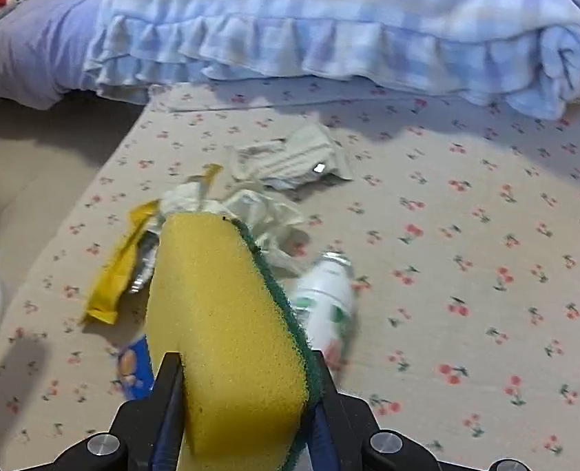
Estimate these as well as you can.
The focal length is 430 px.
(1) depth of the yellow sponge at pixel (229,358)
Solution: 9.8 cm
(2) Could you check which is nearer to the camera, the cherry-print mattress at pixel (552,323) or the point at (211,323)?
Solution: the point at (211,323)
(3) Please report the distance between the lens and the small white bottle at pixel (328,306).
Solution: 24.1 cm
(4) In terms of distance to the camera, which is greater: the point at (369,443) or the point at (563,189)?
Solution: the point at (563,189)
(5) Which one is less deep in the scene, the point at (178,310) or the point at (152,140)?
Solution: the point at (178,310)
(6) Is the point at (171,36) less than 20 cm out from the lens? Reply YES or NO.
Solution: NO
